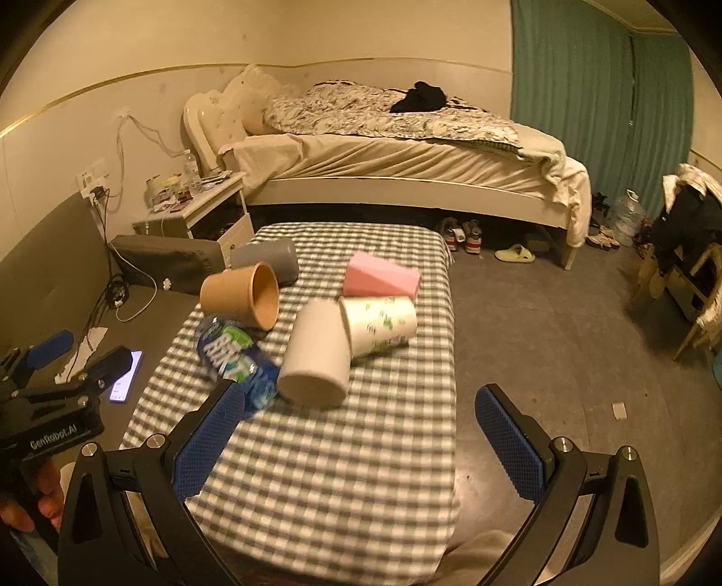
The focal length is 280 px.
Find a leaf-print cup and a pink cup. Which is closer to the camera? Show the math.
Leaf-print cup: at (378, 322), depth ≈ 30.0 cm
Pink cup: at (382, 278), depth ≈ 36.2 cm
Compare the depths: 30.0 < 36.2
Closer to the camera: leaf-print cup
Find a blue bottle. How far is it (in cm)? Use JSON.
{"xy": [237, 360], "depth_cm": 25.3}
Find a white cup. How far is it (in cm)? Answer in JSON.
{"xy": [315, 356], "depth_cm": 25.5}
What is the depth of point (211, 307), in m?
0.325
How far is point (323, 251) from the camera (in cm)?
50.4
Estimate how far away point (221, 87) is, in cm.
121.7
